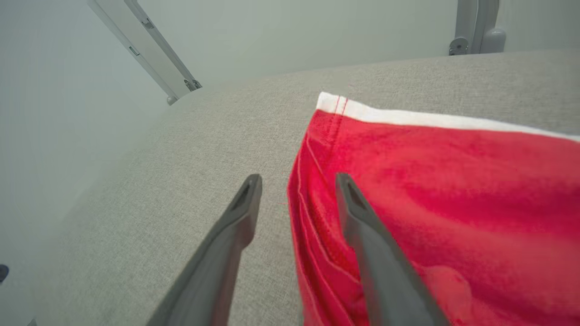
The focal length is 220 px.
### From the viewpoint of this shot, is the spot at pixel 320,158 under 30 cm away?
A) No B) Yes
B)

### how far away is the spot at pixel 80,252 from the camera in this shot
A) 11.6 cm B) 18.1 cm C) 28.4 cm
C)

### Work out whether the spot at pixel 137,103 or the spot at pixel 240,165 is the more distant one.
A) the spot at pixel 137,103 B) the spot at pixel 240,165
A)

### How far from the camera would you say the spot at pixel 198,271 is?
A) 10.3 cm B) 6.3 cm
B)

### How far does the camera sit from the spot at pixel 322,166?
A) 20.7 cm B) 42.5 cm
A)

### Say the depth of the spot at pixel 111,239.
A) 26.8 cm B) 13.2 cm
A)

